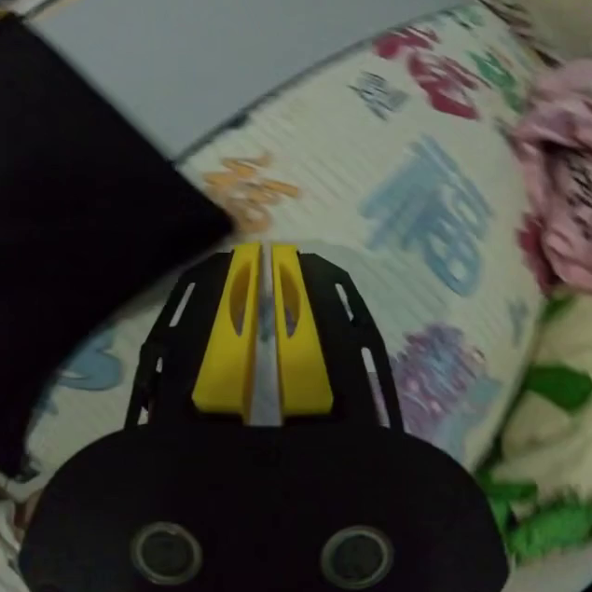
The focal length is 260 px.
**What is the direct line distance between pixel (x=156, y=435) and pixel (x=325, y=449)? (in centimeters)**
They're about 3.7 cm apart.

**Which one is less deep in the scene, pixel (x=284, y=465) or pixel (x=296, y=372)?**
pixel (x=284, y=465)

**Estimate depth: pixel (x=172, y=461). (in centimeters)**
Estimated at 4.6 cm.

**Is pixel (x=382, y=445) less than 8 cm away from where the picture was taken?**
Yes.

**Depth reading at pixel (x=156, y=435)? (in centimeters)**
Its depth is about 5.0 cm.

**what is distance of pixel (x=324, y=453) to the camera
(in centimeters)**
Roughly 5.1 cm.

